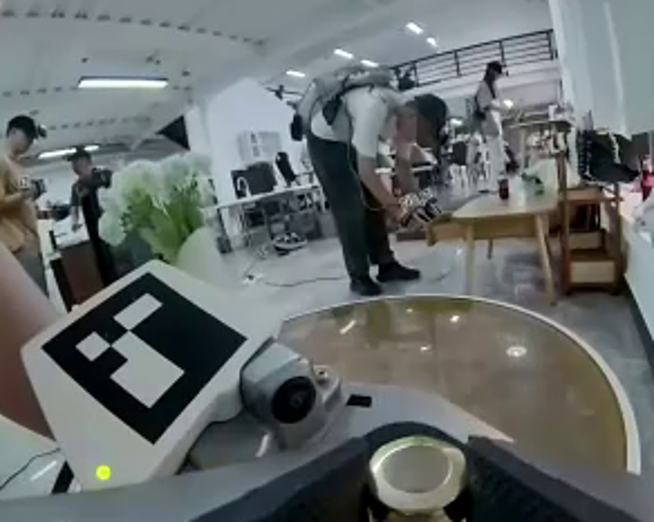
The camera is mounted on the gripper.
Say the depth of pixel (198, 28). Estimated at 136.7 in.
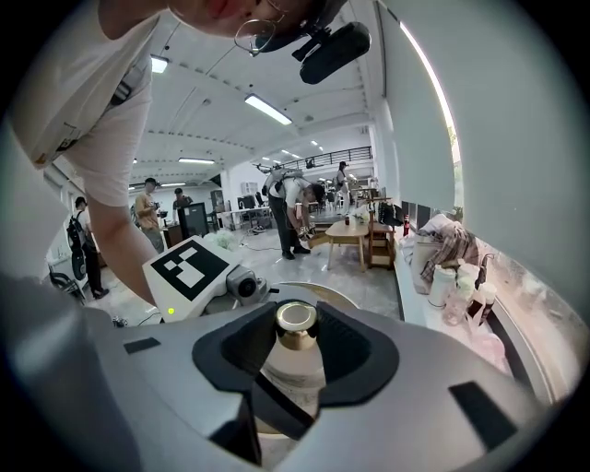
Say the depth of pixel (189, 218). Estimated at 71.6 in.
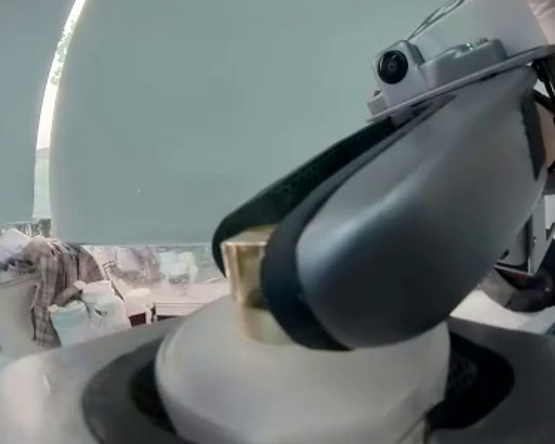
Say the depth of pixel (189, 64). Estimated at 20.7 in.
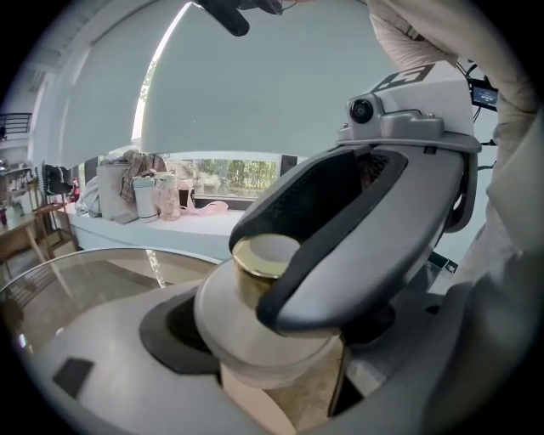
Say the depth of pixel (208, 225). Estimated at 17.8 in.
